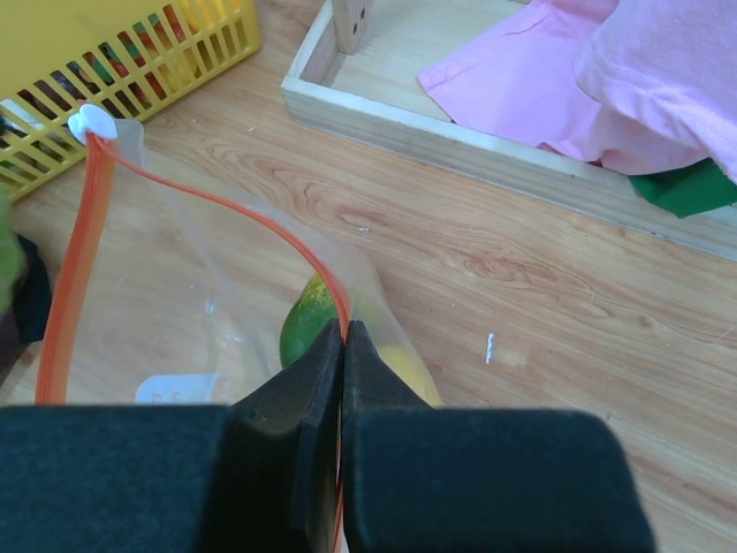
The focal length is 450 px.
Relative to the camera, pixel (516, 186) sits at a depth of 42 cm.
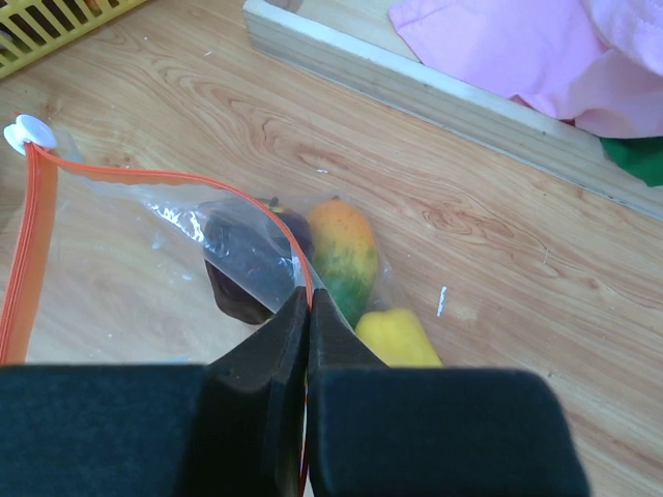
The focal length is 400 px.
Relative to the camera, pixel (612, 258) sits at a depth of 36 cm.
